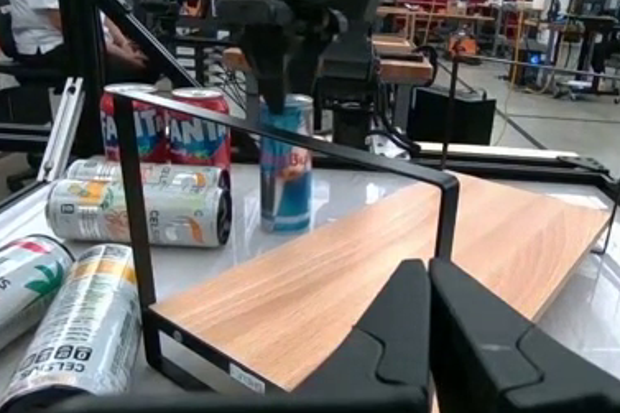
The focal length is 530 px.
Query: A rangefinder aimed at the slim can located at (78, 361) accidentally measured the silver can located at (188, 211) instead. Is the resulting reading for the slim can located at (78, 361) too low or too high?
A: too high
B: too low
Result: A: too high
Query: If something moved straight from the lens to each object at the same pace, which trip, to the silver can located at (188, 211) or the slim can located at (78, 361), would be quicker?
A: the slim can
B: the silver can
Result: A: the slim can
